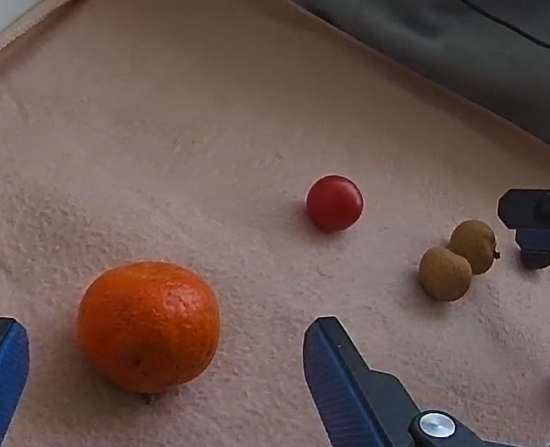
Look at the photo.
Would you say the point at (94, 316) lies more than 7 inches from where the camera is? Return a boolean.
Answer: False
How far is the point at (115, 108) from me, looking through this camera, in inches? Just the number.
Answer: 8.8
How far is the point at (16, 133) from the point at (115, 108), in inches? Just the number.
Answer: 2.1
